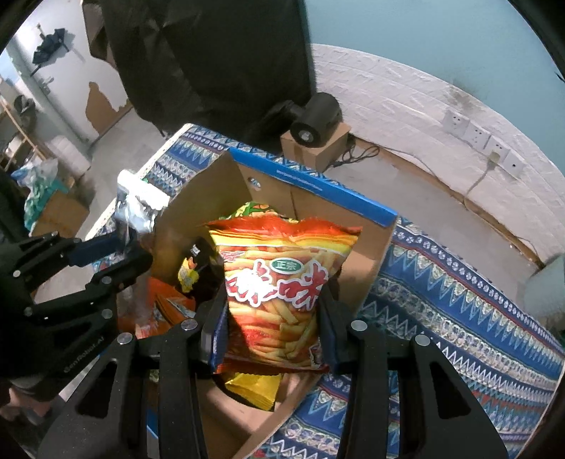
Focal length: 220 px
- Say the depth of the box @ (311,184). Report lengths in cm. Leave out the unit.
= 22.5
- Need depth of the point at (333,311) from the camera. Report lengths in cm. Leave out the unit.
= 8.5
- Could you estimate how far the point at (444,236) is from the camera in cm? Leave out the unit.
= 63.1
